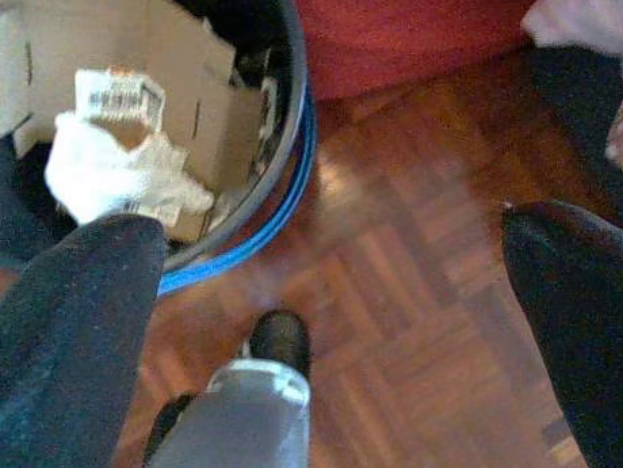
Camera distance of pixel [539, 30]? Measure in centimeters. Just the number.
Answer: 45.8
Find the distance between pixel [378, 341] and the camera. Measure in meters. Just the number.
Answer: 0.655
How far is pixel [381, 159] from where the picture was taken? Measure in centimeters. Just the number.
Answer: 65.4
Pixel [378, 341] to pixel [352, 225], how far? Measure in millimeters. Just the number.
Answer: 139
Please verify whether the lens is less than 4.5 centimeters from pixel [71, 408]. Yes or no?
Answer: no
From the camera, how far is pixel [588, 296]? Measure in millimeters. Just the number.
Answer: 76
